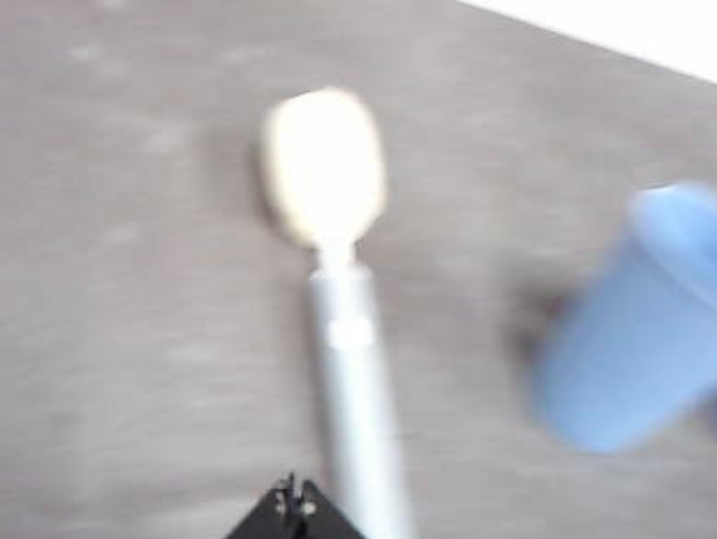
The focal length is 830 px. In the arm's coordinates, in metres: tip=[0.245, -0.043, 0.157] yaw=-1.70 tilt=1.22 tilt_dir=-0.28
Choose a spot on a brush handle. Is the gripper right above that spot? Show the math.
Brush handle: pixel (360, 412)
Where the gripper would land: below the picture
Gap right in the picture: about 0.073 m
Gap up in the picture: about 0.147 m
Picture right, in the arm's axes = (cos(yaw), sin(yaw)) = (cos(-1.70), sin(-1.70)) = (-0.129, -0.992)
Picture up, in the arm's axes = (-sin(yaw), cos(yaw)) = (0.992, -0.129)
Move = gap right * picture right + gap up * picture up = 0.073 * (-0.129, -0.992) + 0.147 * (0.992, -0.129) = (0.136, -0.091) m
Target = tip + move = (0.245, -0.043) + (0.136, -0.091) = (0.381, -0.134) m
Distance to move = sqrt(0.136^2 + (-0.091)^2) = 0.164 m
Lined up (within 0.02 m)? 0.164 >= 0.02, so no
